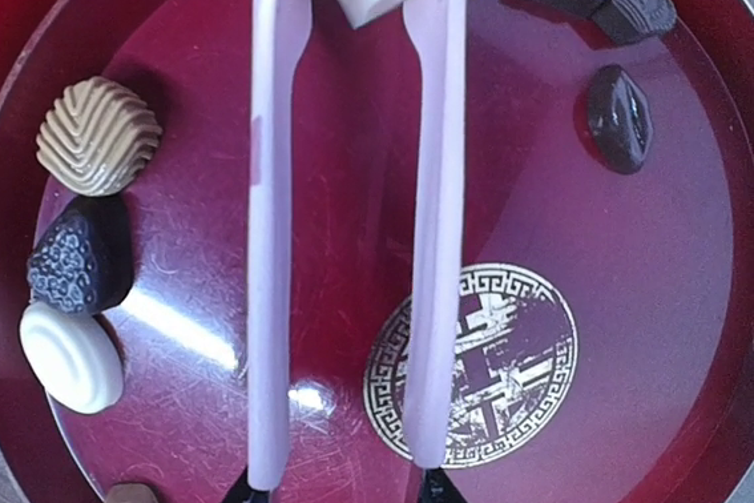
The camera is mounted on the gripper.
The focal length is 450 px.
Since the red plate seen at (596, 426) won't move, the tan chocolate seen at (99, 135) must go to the right in the image to meet it.
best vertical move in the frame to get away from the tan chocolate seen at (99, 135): down
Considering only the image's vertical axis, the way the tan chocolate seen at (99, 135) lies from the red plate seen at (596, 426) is up.
